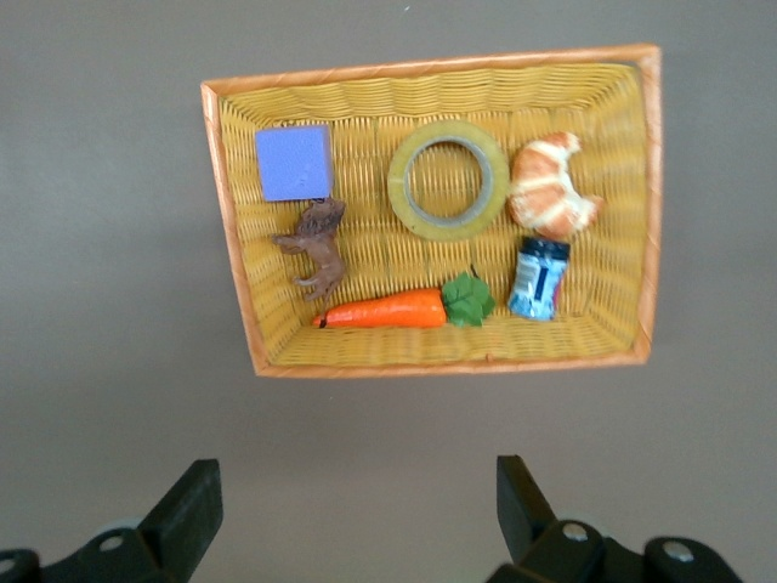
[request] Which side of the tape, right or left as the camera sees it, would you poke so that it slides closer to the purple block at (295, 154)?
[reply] right
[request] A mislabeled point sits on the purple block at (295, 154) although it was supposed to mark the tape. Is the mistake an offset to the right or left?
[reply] left
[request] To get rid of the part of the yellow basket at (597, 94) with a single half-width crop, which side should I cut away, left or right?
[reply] right
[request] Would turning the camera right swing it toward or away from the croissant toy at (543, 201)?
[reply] toward
